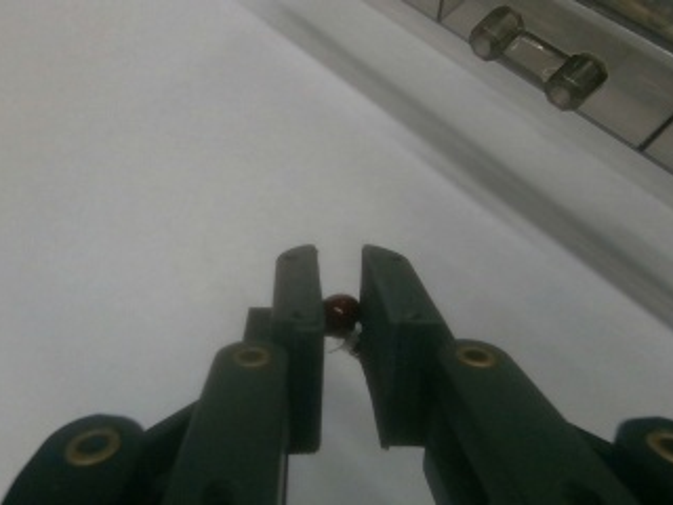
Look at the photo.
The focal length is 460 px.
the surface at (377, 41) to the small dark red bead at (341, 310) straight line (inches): 5.3
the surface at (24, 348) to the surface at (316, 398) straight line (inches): 4.7
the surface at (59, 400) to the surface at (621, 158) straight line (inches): 8.0
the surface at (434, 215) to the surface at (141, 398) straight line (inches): 4.4
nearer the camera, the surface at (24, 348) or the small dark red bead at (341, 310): small dark red bead at (341, 310)
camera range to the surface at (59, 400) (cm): 13.4
